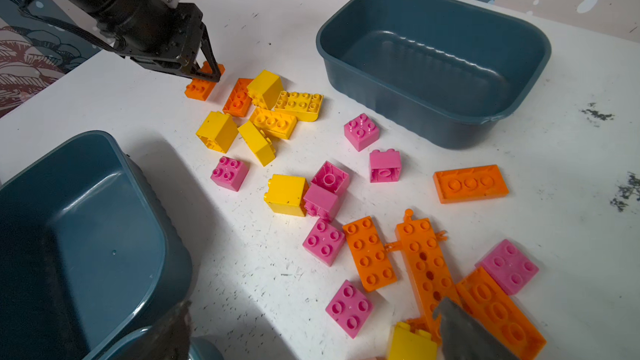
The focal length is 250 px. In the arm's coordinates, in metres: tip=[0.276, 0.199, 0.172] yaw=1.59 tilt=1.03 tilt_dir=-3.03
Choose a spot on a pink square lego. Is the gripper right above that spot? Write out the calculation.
Pink square lego: at (348, 309)
Spot straight below the gripper: (340, 326)
Gap right in the image ≈ 0.008 m
Gap up in the image ≈ 0.012 m
Image right, in the arm's axes = (cos(yaw), sin(yaw)) = (cos(1.59), sin(1.59)) = (-0.019, 1.000)
Image up, in the arm's axes = (-sin(yaw), cos(yaw)) = (-1.000, -0.019)
Move = gap right × image right + gap up × image up = 0.008 × (-0.019, 1.000) + 0.012 × (-1.000, -0.019) = (-0.012, 0.008) m
Goal = tip + move = (0.276, 0.199) + (-0.012, 0.008) = (0.264, 0.207) m
Distance to move = √((-0.012)² + 0.008²) = 0.014 m
Lined up (within 0.02 m)? 0.014 < 0.02, so yes
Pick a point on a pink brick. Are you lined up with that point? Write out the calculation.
Pink brick: at (323, 242)
Spot straight below the gripper: (340, 326)
Gap right in the image ≈ -0.012 m
Gap up in the image ≈ 0.067 m
Image right, in the arm's axes = (cos(yaw), sin(yaw)) = (cos(1.59), sin(1.59)) = (-0.019, 1.000)
Image up, in the arm's axes = (-sin(yaw), cos(yaw)) = (-1.000, -0.019)
Move = gap right × image right + gap up × image up = -0.012 × (-0.019, 1.000) + 0.067 × (-1.000, -0.019) = (-0.067, -0.013) m
Goal = tip + move = (0.276, 0.199) + (-0.067, -0.013) = (0.209, 0.186) m
Distance to move = √((-0.067)² + (-0.013)²) = 0.068 m
Lined up (within 0.02 m)? 0.068 ≥ 0.02, so no
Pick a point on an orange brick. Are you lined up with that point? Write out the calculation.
Orange brick: at (472, 183)
Spot straight below the gripper: (340, 326)
Gap right in the image ≈ 0.145 m
Gap up in the image ≈ 0.118 m
Image right, in the arm's axes = (cos(yaw), sin(yaw)) = (cos(1.59), sin(1.59)) = (-0.019, 1.000)
Image up, in the arm's axes = (-sin(yaw), cos(yaw)) = (-1.000, -0.019)
Move = gap right × image right + gap up × image up = 0.145 × (-0.019, 1.000) + 0.118 × (-1.000, -0.019) = (-0.121, 0.143) m
Goal = tip + move = (0.276, 0.199) + (-0.121, 0.143) = (0.155, 0.342) m
Distance to move = √((-0.121)² + 0.143²) = 0.187 m
Lined up (within 0.02 m)? 0.187 ≥ 0.02, so no
